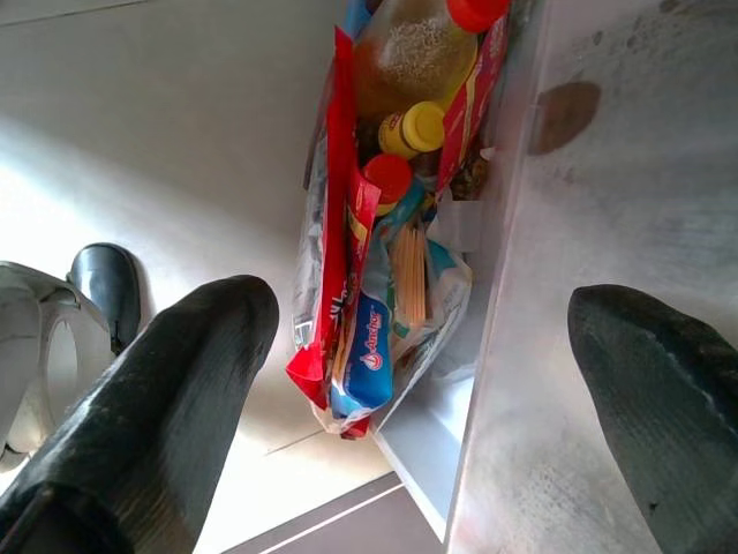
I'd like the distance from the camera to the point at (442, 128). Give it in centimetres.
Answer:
24.5 cm
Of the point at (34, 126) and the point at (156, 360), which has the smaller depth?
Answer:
the point at (156, 360)
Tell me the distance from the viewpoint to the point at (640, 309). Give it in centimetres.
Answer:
8.3 cm
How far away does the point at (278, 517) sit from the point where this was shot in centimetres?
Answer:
74.2 cm
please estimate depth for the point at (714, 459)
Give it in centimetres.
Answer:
6.4 cm
